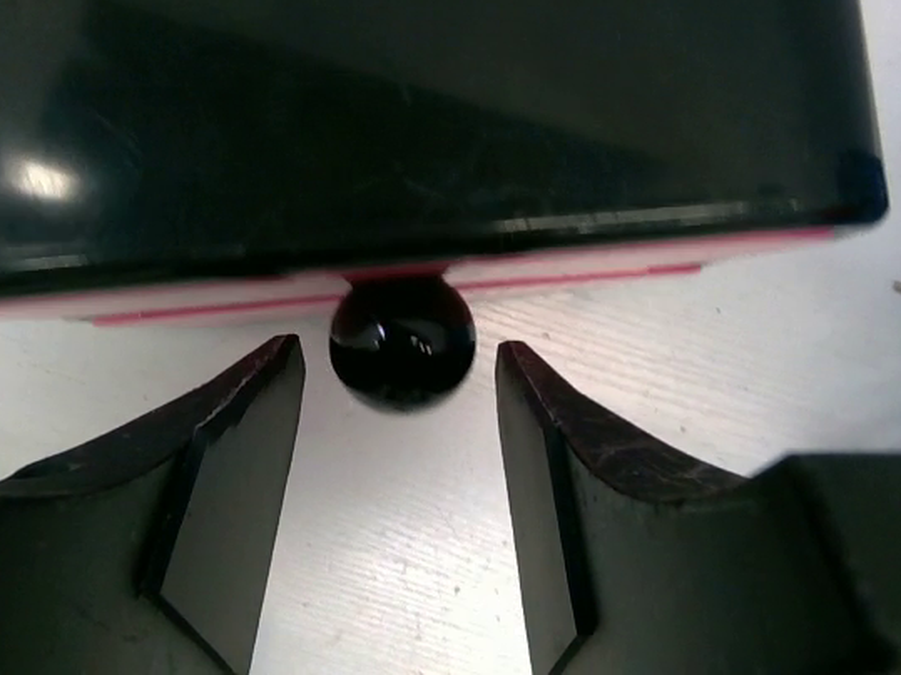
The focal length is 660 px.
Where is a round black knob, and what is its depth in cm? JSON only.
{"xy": [402, 326], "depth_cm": 13.2}
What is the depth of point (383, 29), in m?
0.11
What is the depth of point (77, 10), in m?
0.11
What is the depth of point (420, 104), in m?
0.11
